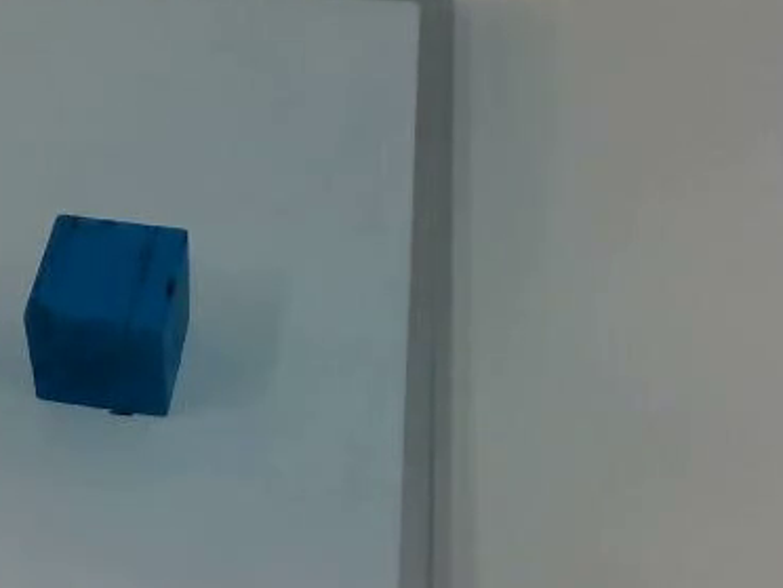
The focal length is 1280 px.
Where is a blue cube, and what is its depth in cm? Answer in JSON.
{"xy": [108, 308], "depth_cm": 43.2}
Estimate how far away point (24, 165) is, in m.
0.553
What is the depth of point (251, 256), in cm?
51.8
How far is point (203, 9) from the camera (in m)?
0.623
